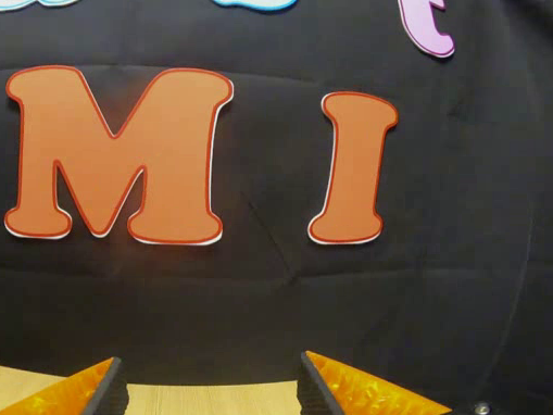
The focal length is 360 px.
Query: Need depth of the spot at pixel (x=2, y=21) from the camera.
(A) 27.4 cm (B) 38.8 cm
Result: (B)
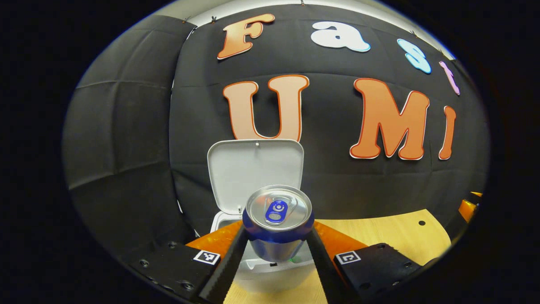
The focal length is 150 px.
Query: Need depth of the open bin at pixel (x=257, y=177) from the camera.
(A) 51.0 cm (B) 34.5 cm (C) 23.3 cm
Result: (B)
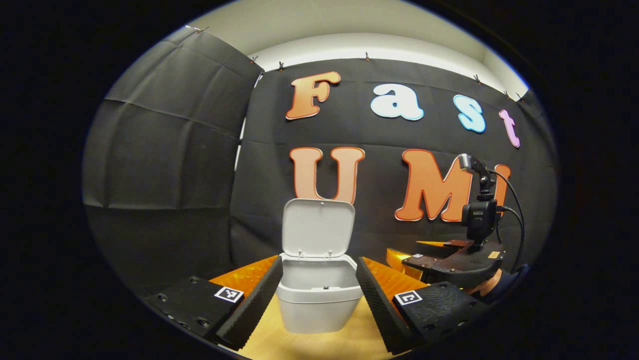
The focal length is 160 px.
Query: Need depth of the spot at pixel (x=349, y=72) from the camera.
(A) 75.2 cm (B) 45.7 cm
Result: (A)
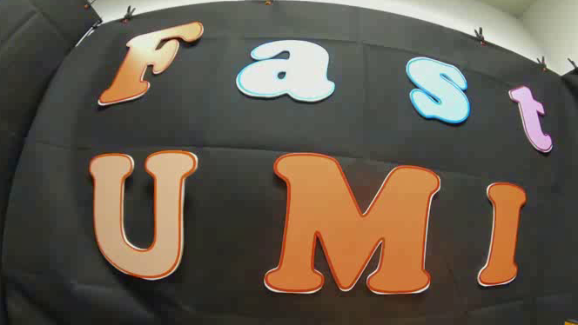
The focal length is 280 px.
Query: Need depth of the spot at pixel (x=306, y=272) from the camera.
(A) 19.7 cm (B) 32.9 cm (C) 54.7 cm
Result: (C)
